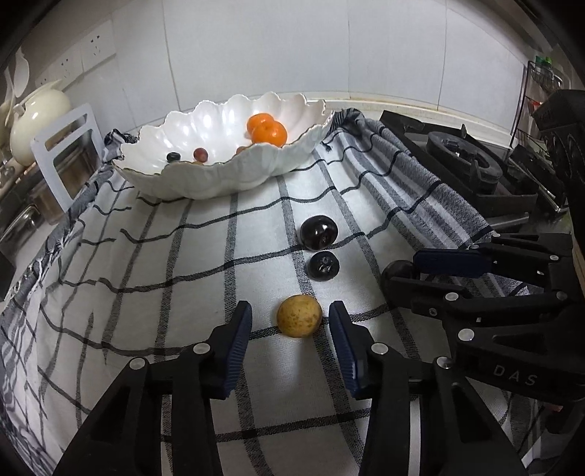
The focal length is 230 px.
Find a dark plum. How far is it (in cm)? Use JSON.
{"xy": [318, 232], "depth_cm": 16.3}
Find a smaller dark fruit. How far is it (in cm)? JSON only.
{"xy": [324, 266], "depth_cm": 15.4}
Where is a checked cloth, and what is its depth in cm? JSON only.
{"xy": [182, 256], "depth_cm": 17.7}
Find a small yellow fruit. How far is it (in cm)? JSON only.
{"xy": [299, 315], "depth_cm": 12.1}
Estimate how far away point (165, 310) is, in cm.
14.4
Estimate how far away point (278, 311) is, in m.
0.13
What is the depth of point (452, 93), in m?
0.35
